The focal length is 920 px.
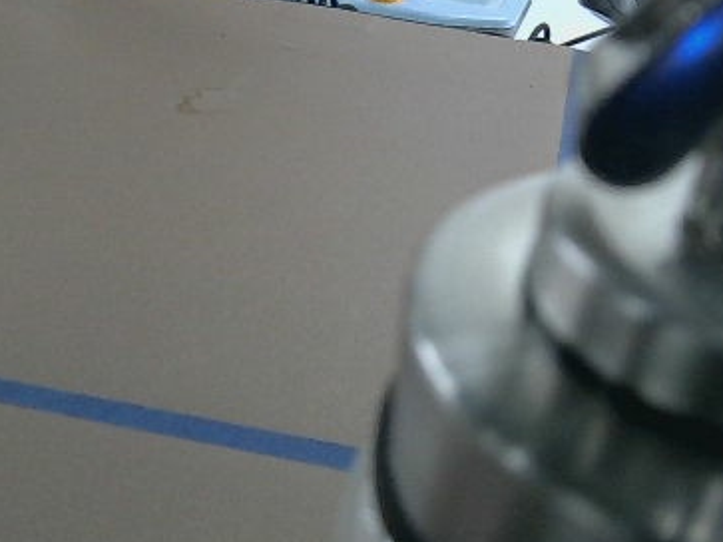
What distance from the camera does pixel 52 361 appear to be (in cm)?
31.1

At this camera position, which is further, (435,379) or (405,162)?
(405,162)

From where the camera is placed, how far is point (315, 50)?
0.56 metres

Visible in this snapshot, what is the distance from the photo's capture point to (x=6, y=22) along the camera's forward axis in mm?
557

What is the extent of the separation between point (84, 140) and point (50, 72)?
0.08 metres

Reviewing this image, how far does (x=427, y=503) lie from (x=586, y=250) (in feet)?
0.07

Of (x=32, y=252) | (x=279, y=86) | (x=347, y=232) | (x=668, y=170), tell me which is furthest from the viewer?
(x=279, y=86)

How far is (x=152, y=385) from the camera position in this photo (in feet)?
1.00

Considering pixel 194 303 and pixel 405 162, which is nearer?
pixel 194 303

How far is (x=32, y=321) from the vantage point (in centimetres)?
32.8

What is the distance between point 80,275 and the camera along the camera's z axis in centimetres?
35.2

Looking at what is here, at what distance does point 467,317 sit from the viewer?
66 millimetres

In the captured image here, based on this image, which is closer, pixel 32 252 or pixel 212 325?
pixel 212 325

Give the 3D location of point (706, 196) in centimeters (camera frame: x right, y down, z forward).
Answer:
(2.3, -0.5, 6.1)

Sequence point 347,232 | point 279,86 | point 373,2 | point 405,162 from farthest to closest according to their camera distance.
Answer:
point 373,2 → point 279,86 → point 405,162 → point 347,232

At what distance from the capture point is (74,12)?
0.58m

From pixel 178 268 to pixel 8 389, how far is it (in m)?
0.08

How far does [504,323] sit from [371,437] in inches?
9.05

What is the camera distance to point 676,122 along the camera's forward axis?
0.06 m

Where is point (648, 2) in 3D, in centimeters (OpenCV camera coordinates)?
(1.9, -1.8, 6.1)

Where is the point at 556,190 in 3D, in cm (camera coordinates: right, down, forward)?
(1.5, -0.6, 6.9)

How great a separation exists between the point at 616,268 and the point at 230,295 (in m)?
0.30
